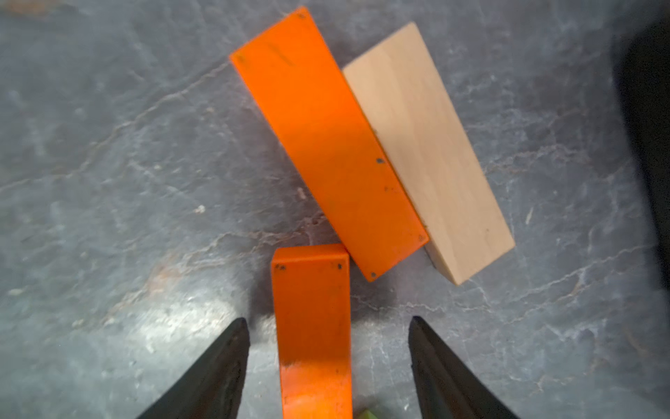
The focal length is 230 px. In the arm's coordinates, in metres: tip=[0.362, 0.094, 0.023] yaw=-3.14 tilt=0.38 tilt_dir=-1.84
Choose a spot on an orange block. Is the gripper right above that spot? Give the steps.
Orange block: pixel (284, 63)
Where the gripper would land: (330, 336)
Gap right in the image ≈ -0.017 m
Gap up in the image ≈ 0.095 m
Image right, in the arm's axes = (cos(yaw), sin(yaw)) = (cos(-3.14), sin(-3.14)) = (-1.000, -0.002)
Image up, in the arm's axes = (-sin(yaw), cos(yaw)) = (0.002, -1.000)
Move = gap right * image right + gap up * image up = -0.017 * (-1.000, -0.002) + 0.095 * (0.002, -1.000) = (0.017, -0.095) m
Goal = tip + move = (0.362, 0.094) + (0.017, -0.095) = (0.379, -0.001) m
Length of the move = sqrt(0.017^2 + (-0.095)^2) = 0.097 m
Lined up (within 0.02 m)? 0.097 >= 0.02, so no
